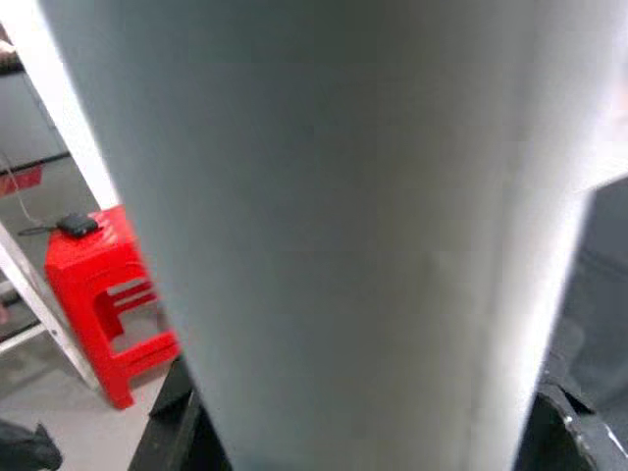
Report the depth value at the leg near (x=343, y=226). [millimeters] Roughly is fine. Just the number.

41

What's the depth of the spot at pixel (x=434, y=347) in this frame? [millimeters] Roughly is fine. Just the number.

49

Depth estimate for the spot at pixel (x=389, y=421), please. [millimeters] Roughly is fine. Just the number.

55

